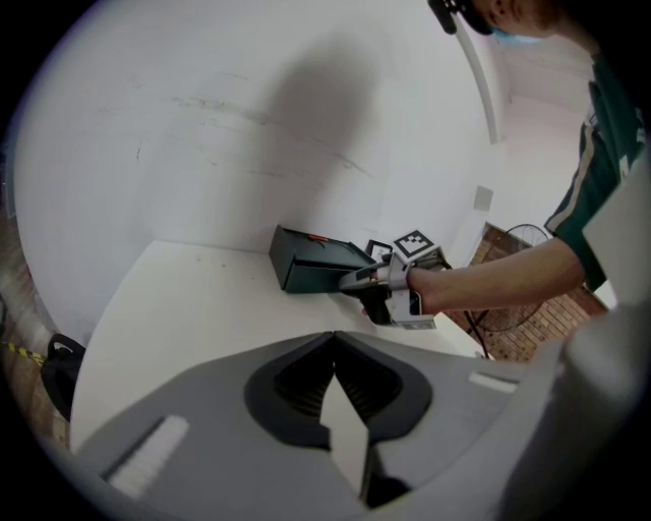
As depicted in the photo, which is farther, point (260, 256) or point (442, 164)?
point (442, 164)

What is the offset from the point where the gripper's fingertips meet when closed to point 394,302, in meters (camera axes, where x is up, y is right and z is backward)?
(-0.013, 0.095, -0.110)

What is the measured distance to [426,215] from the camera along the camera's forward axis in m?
0.653

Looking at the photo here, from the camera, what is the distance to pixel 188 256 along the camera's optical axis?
0.235 metres

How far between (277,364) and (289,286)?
8.45 inches

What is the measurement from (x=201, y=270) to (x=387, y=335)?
37.0 cm

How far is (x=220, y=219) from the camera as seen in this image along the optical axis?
0.277m

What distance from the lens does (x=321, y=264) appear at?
29.2 cm

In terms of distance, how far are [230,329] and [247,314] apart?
0.114ft

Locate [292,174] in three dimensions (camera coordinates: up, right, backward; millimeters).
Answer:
(187, -75, -306)

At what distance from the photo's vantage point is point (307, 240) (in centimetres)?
36.2

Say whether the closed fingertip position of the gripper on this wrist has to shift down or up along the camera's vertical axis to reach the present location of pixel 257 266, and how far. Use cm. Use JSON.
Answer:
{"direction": "up", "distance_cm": 4.0}

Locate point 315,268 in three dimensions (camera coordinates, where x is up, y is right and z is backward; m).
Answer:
(-0.015, -0.021, -0.283)

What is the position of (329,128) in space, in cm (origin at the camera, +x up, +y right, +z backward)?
(29.6, 0.5, -28.4)

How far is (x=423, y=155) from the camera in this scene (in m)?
0.454

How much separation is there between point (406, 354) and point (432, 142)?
0.736 m

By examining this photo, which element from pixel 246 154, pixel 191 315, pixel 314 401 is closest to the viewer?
pixel 314 401

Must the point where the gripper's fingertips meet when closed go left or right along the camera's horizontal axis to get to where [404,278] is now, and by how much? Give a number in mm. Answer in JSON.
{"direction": "right", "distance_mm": 106}

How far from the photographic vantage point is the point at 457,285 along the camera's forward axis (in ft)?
0.591

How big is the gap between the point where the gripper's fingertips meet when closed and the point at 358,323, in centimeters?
19.5

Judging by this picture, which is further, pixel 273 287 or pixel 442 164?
pixel 442 164

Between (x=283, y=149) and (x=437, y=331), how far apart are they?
600 mm

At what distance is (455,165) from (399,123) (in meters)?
0.528

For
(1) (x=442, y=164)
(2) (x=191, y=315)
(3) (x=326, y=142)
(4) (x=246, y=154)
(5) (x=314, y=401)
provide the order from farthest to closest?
(1) (x=442, y=164) → (3) (x=326, y=142) → (4) (x=246, y=154) → (2) (x=191, y=315) → (5) (x=314, y=401)

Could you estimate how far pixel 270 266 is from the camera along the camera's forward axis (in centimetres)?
33.1

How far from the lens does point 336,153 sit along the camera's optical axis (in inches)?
12.72

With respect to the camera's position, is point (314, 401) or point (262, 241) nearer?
point (314, 401)
